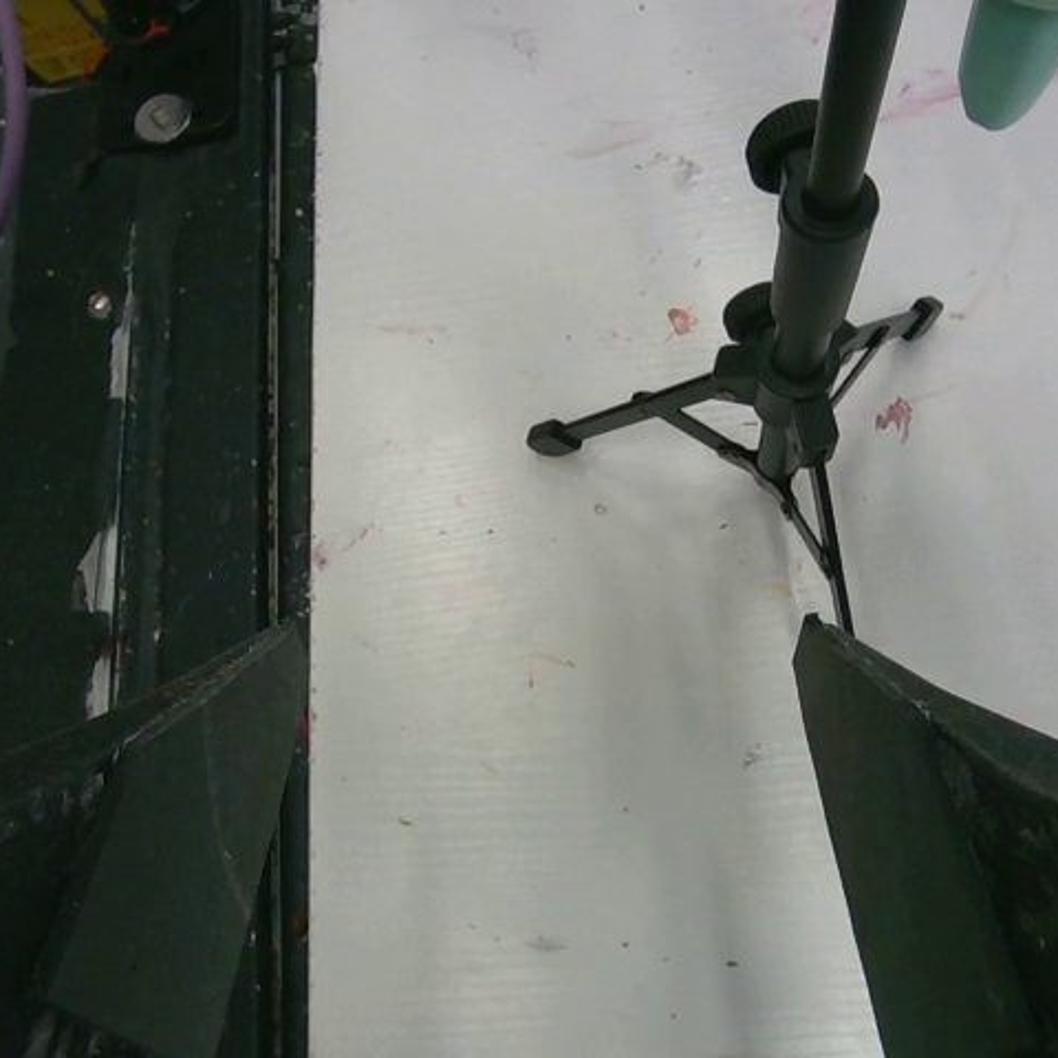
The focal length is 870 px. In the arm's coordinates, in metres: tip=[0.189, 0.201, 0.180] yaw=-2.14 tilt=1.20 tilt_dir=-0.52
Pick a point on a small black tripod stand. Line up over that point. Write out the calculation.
Small black tripod stand: pixel (794, 358)
Spot straight below the gripper: (625, 737)
Gap right in the picture ≈ 0.053 m
Gap up in the picture ≈ 0.080 m
Picture right, in the arm's axes = (cos(yaw), sin(yaw)) = (cos(-2.14), sin(-2.14)) = (-0.539, -0.842)
Picture up, in the arm's axes = (-sin(yaw), cos(yaw)) = (0.842, -0.539)
Move = gap right × picture right + gap up × picture up = 0.053 × (-0.539, -0.842) + 0.080 × (0.842, -0.539) = (0.039, -0.088) m
Target = tip + move = (0.189, 0.201) + (0.039, -0.088) = (0.228, 0.113) m
Length of the move = √(0.039² + (-0.088)²) = 0.096 m
Lined up already (within 0.02 m)? 0.096 ≥ 0.02, so no
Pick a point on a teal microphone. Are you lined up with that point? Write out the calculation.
Teal microphone: pixel (1021, 42)
Spot straight below the gripper: (625, 737)
Gap right in the picture ≈ 0.100 m
Gap up in the picture ≈ 0.127 m
Picture right, in the arm's axes = (cos(yaw), sin(yaw)) = (cos(-2.14), sin(-2.14)) = (-0.539, -0.842)
Picture up, in the arm's axes = (-sin(yaw), cos(yaw)) = (0.842, -0.539)
Move = gap right × picture right + gap up × picture up = 0.100 × (-0.539, -0.842) + 0.127 × (0.842, -0.539) = (0.053, -0.153) m
Target = tip + move = (0.189, 0.201) + (0.053, -0.153) = (0.242, 0.048) m
Length of the move = √(0.053² + (-0.153)²) = 0.162 m
Lined up (within 0.02 m)? 0.162 ≥ 0.02, so no
